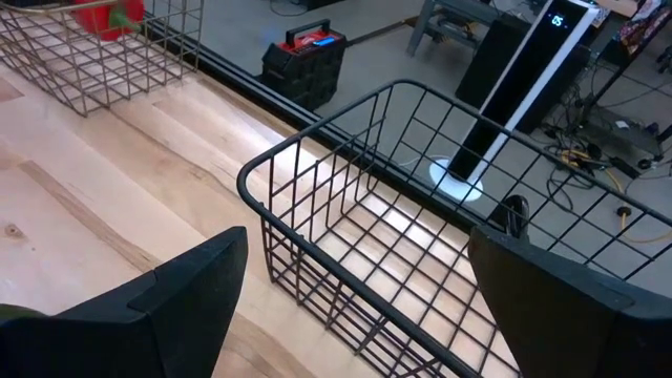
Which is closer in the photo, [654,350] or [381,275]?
[654,350]

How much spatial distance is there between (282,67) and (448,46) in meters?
2.261

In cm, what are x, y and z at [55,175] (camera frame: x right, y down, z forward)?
(-25.2, -1.0, 30.5)

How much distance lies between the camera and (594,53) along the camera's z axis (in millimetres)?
2135

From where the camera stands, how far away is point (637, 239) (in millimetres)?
1836

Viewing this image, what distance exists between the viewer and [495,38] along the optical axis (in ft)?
6.870

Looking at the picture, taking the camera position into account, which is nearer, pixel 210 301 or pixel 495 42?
pixel 210 301

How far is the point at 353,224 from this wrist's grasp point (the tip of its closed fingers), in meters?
0.235

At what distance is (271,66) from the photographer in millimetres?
1528

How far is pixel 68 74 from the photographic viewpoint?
406mm

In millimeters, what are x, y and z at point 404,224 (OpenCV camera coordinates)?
(74, 39, 358)

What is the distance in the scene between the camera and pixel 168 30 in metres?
0.494

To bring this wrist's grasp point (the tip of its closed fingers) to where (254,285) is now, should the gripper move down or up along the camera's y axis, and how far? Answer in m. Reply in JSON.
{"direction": "down", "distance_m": 0.061}

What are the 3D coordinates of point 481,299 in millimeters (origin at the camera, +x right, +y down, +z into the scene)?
(136, 104, 313)

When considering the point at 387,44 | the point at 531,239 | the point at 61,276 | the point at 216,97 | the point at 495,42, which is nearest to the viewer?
the point at 61,276

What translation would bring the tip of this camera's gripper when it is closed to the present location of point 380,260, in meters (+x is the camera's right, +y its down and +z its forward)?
(0.032, 0.050, 0.206)

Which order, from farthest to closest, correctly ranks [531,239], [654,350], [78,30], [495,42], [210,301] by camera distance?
[495,42] > [531,239] > [78,30] > [210,301] > [654,350]

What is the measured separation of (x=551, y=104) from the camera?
6.958ft

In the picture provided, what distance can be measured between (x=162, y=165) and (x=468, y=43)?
2.904 meters

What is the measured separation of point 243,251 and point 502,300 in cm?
7.4

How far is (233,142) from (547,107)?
2331 millimetres

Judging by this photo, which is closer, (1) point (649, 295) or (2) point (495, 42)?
(1) point (649, 295)

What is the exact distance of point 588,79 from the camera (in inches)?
110.86

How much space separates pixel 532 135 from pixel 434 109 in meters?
0.749

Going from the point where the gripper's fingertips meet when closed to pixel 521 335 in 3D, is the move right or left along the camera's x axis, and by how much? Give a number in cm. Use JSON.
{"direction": "right", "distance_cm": 3.5}

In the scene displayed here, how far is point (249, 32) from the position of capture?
2.507 meters

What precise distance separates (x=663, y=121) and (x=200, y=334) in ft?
13.270
